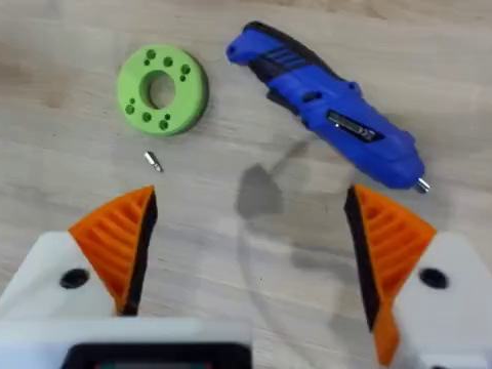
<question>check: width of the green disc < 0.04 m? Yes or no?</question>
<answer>No.</answer>
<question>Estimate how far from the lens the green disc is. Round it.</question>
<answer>About 0.36 m from the camera.</answer>
